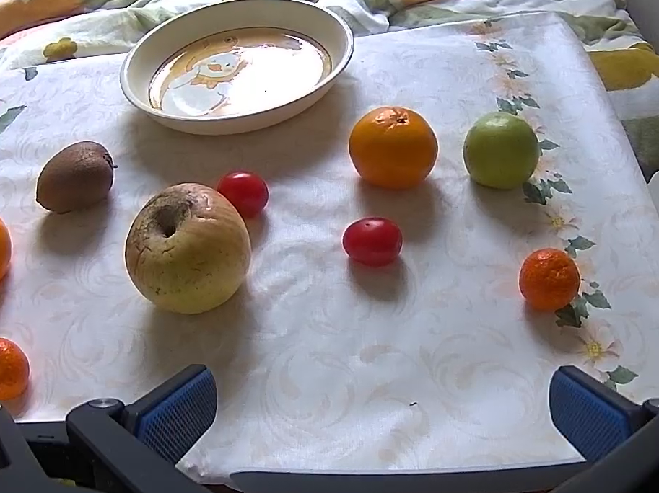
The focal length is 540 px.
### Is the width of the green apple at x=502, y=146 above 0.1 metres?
nope

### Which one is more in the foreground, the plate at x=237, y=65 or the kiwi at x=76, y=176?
the kiwi

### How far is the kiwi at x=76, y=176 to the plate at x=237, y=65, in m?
0.18 metres

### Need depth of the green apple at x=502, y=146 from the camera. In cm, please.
34 centimetres

